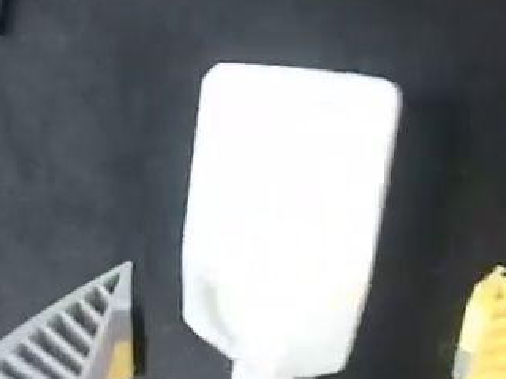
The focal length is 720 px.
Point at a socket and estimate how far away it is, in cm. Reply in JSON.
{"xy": [290, 201], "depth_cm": 10.9}
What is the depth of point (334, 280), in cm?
11.0
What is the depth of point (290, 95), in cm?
10.9
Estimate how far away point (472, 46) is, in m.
0.130
